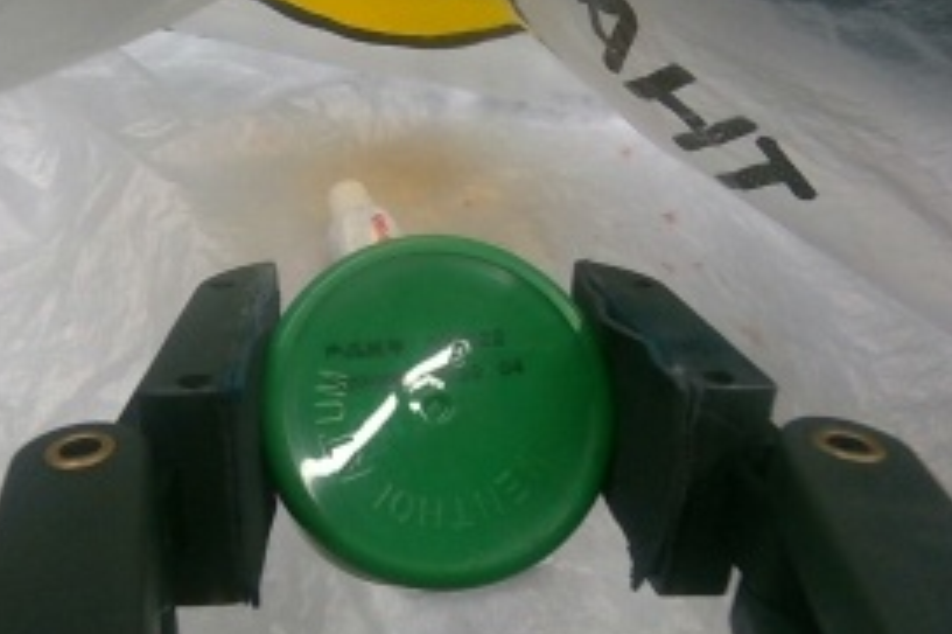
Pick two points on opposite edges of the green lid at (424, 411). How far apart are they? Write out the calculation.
Actual span ~ 4.1 cm
Endpoints: (267, 411), (607, 411)
Apparent span = 607 - 267 = 340 px
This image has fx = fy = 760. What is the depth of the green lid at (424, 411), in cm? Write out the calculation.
Depth = focal length * actual span / apparent span = 760 * 4.1 / 340 = 9.2 cm
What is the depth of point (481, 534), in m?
0.087
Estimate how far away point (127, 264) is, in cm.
22.3
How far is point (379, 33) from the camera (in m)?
0.277
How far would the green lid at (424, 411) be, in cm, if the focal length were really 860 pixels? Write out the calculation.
Depth = focal length * actual span / apparent span = 860 * 4.1 / 340 = 10.4 cm
